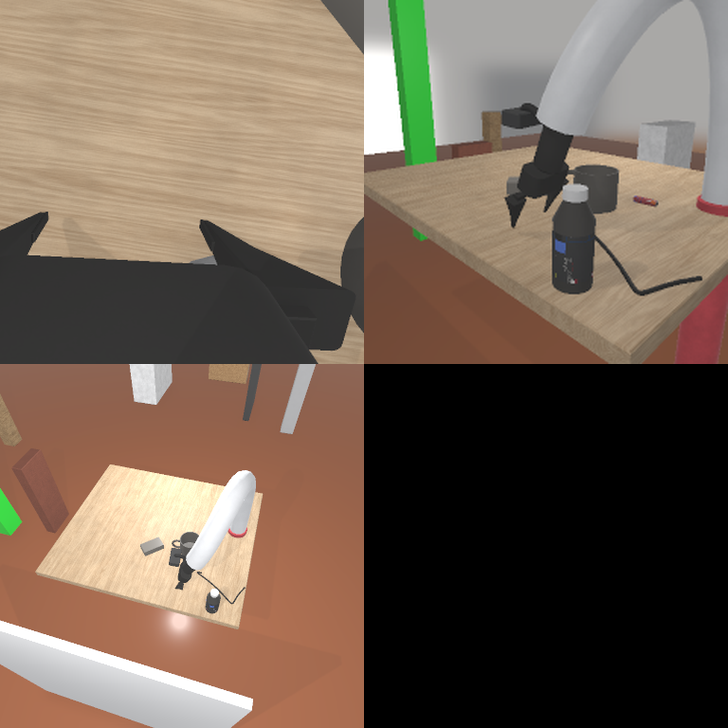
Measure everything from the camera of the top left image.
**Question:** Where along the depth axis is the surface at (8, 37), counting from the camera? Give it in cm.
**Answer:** about 16.6 cm

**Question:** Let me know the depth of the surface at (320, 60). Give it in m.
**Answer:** about 0.211 m

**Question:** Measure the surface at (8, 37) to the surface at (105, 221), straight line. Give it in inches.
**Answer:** about 4.8 in

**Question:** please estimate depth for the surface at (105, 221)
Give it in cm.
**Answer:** about 17.1 cm

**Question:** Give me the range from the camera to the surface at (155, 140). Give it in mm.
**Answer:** about 182 mm

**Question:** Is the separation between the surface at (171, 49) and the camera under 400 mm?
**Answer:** yes

